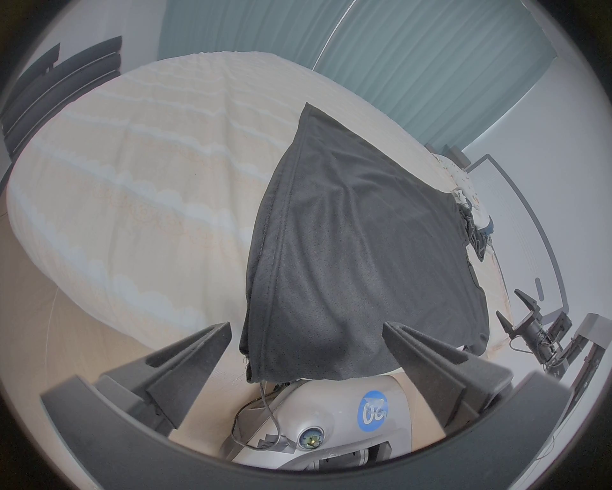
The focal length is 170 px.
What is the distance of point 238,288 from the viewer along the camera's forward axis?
0.359 feet

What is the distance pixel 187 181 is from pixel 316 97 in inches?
19.67

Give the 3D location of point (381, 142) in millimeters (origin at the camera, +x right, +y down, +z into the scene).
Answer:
(236, -321, 436)

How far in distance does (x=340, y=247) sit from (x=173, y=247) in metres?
0.143

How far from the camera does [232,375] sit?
0.097 meters

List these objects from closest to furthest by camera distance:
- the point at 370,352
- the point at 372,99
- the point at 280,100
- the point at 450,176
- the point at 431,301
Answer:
1. the point at 370,352
2. the point at 431,301
3. the point at 280,100
4. the point at 450,176
5. the point at 372,99

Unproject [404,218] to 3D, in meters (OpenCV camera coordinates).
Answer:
(0.168, -0.046, 0.253)

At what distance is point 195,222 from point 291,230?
0.262ft

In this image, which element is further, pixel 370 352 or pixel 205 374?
pixel 370 352

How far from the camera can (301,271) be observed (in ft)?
0.436

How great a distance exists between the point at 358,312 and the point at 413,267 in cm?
12.6

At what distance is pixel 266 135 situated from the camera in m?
0.201

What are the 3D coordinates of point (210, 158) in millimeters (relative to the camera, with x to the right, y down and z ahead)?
(-96, -88, 142)

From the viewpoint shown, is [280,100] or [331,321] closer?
[331,321]

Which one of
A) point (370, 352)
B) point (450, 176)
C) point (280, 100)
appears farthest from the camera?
point (450, 176)

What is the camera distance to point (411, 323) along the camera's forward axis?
0.162m

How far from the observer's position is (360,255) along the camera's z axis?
0.168m

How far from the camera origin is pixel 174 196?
0.368 feet

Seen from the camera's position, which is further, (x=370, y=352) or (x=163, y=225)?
(x=370, y=352)

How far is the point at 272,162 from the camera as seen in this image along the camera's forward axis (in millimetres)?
181

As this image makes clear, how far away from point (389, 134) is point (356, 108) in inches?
7.04

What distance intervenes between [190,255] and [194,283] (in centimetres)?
2.1

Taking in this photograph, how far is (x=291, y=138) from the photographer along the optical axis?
0.726ft
